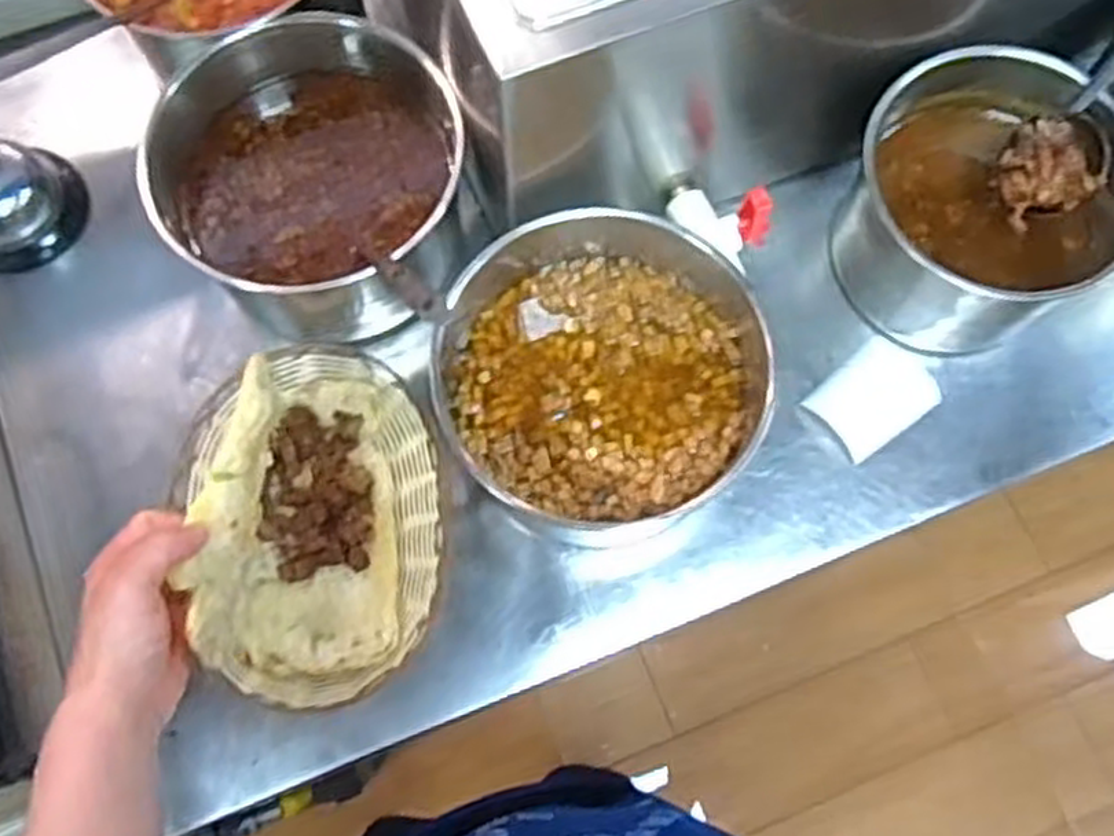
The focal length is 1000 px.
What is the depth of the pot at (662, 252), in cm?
61.8
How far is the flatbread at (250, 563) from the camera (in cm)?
57.1
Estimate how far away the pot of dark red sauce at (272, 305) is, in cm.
61.9
